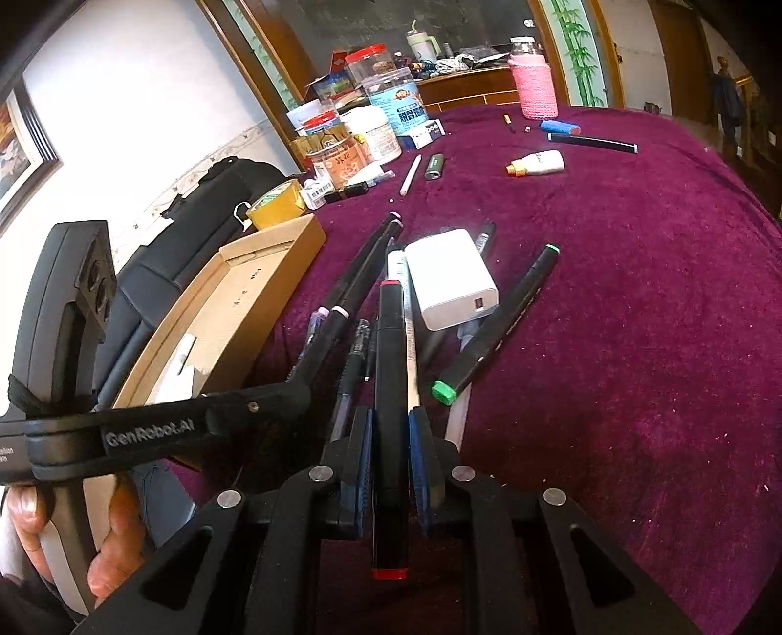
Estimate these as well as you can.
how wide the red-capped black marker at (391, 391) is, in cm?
about 1.4cm
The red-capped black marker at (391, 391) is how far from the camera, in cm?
about 12.5cm
